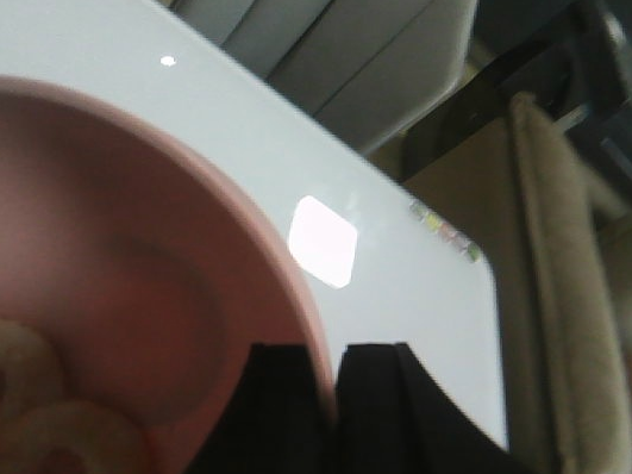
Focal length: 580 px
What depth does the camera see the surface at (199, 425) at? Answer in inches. The surface at (199, 425) sits about 6.5 in away.
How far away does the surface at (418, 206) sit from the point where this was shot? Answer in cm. 79.0 cm, roughly.
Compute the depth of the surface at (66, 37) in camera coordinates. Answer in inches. The camera is 20.5 in from the surface at (66, 37).
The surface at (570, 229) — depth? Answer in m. The camera is 1.316 m from the surface at (570, 229).
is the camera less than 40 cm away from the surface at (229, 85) No
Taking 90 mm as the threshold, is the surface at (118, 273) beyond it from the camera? Yes
